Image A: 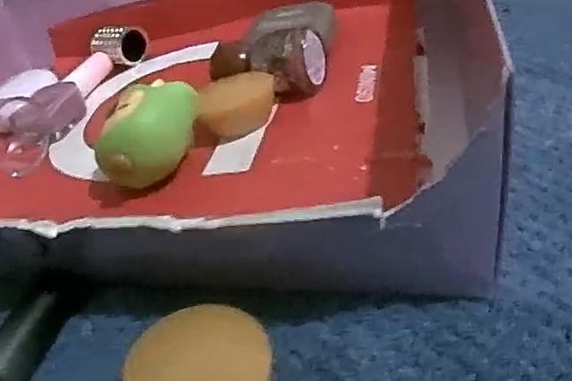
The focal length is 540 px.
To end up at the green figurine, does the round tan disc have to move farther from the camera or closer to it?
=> farther
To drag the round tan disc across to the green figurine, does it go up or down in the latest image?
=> up
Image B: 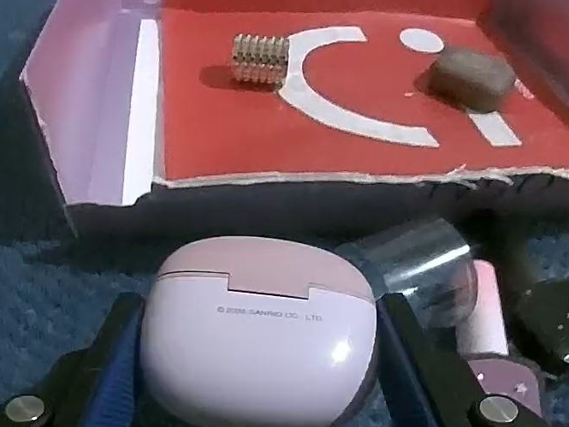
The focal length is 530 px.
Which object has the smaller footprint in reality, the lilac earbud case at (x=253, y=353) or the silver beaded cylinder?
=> the silver beaded cylinder
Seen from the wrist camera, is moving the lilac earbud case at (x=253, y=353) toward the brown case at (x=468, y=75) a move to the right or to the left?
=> right
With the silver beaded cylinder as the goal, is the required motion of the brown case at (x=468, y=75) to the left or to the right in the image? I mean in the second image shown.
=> left
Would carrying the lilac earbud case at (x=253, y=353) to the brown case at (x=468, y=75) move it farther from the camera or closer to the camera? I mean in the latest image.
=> farther
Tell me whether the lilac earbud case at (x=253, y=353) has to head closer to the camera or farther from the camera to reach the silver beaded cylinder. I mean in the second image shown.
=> farther
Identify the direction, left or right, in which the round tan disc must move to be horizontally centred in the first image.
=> right
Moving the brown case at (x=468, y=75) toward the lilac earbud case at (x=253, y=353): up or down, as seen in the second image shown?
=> down
